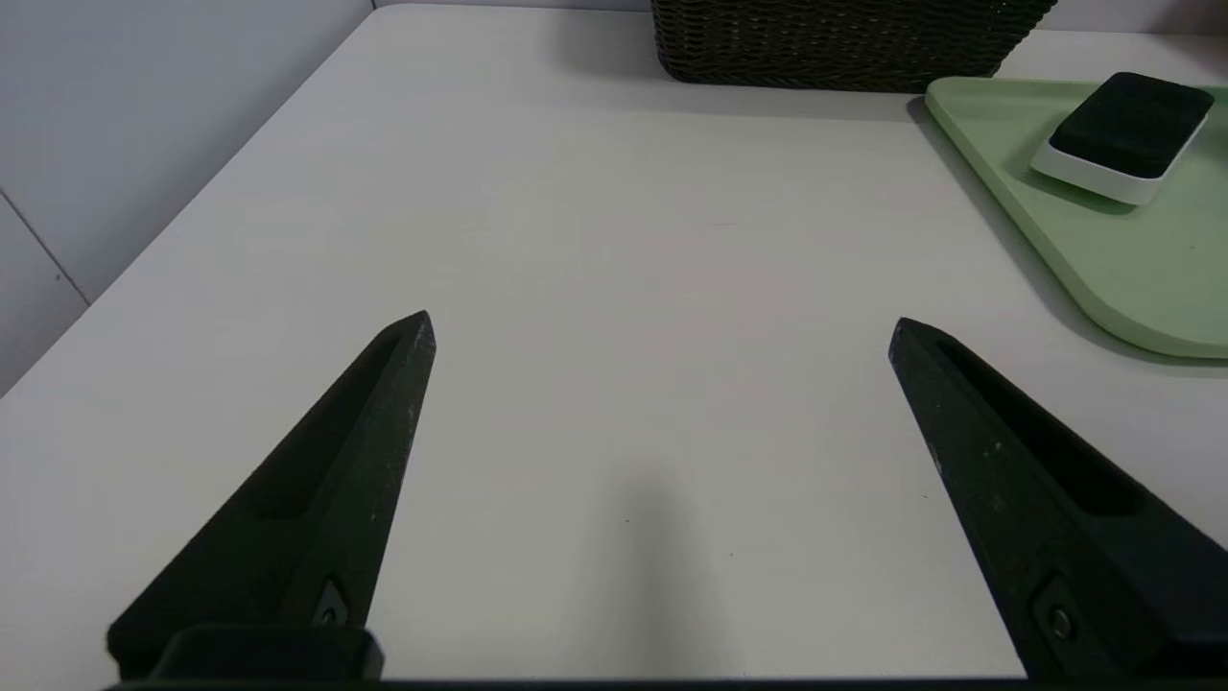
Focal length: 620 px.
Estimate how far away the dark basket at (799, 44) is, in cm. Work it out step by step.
Real size ≈ 23.6 cm
Opposite edges: (657, 46), (1014, 46)
Size in the image = 1014 - 657 = 357 px
Distance = focal length * real size / size in the image = 620 * 23.6 / 357 = 41.0 cm
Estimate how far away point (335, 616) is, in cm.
7.6
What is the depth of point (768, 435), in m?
0.219
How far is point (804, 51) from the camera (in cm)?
41.4
